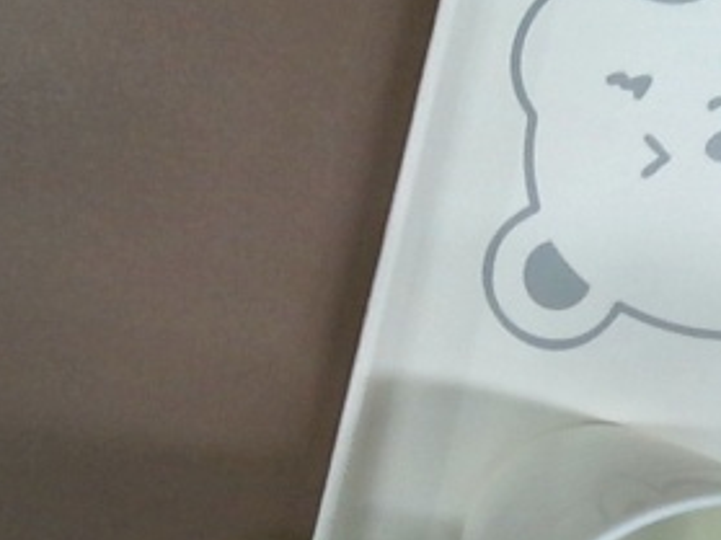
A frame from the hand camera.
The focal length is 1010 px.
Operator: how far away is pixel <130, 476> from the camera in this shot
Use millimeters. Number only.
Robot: 219
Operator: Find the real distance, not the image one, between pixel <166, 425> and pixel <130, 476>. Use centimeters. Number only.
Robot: 1.3
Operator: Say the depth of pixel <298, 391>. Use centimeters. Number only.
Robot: 21.8
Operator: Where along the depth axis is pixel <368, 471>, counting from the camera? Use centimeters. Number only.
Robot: 21.5
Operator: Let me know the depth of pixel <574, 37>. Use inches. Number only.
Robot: 8.2
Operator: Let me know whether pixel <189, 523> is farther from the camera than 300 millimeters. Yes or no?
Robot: No
